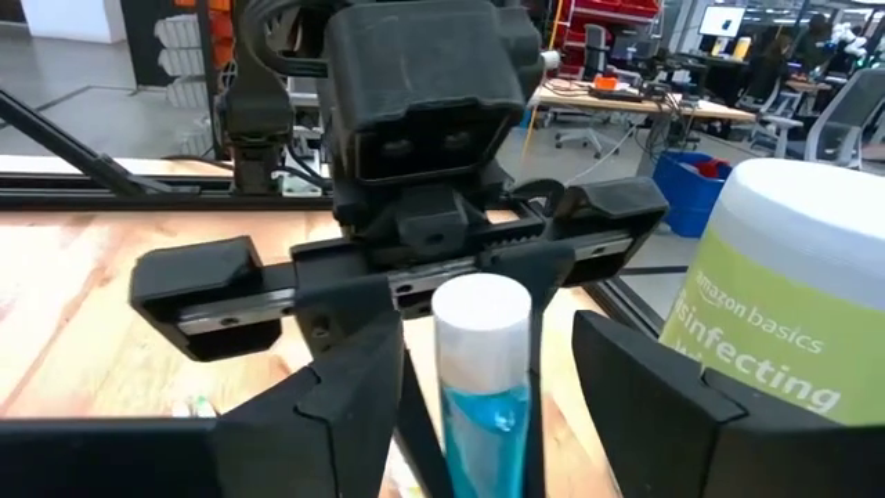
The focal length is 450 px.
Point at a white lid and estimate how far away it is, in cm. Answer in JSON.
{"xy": [480, 303], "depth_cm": 10.2}
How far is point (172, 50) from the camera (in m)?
2.228
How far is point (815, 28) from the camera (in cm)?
431.6
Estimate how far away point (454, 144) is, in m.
0.133
